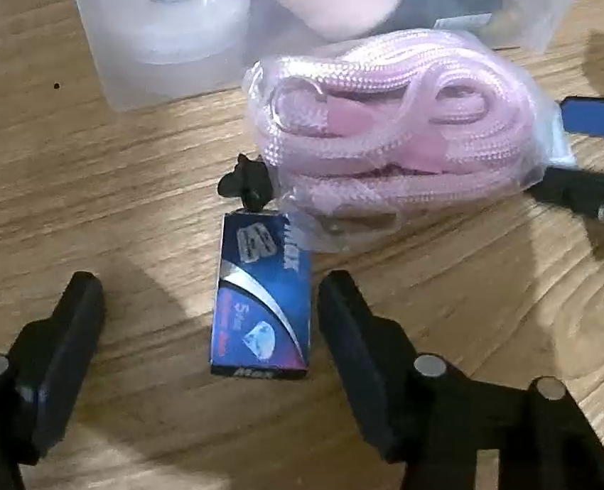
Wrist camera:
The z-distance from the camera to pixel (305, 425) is 11.6cm.
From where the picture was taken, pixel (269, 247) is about 12.9cm away.
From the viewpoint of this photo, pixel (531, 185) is 16.2cm away.
